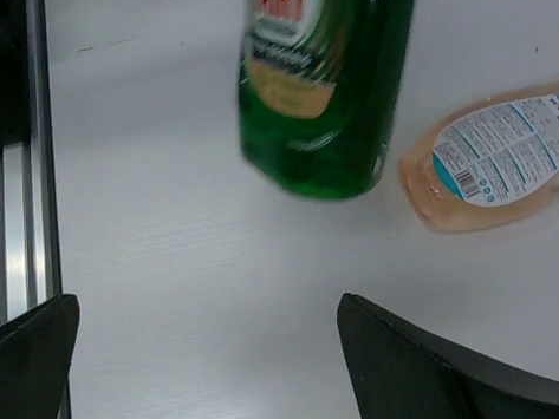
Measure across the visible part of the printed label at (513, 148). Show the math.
Physical size ≈ 6.6 cm
Edges: (503, 104), (525, 195)
Size in the image = √((525 − 503)² + (195 − 104)²) = 94 px
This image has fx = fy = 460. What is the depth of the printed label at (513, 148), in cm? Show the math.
Distance from the camera = focal length × physical size / size in the image = 460 × 6.6 / 94 = 32.3 cm
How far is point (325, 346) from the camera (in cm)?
35.0
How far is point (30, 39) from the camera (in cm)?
47.5
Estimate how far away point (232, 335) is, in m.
0.366
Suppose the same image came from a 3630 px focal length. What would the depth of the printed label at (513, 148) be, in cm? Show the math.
Distance from the camera = focal length × physical size / size in the image = 3630 × 6.6 / 94 = 254.9 cm
